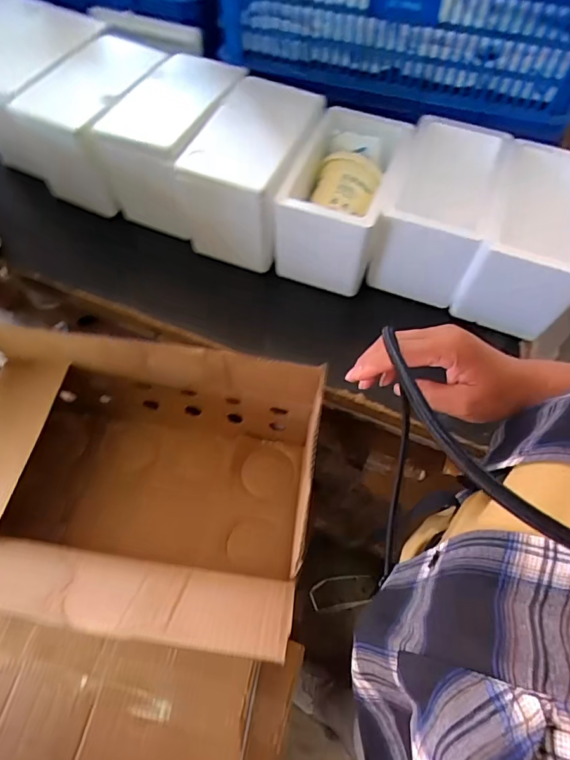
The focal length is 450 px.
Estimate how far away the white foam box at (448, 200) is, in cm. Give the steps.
Edge pixels: (460, 122), (410, 299)
True size ≈ 29.3 cm
Size in the image = √((460 − 410)² + (299 − 122)²) = 184 px
Distance from the camera = focal length × true size ÷ size in the image = 450 × 29.3 ÷ 184 = 71.7 cm
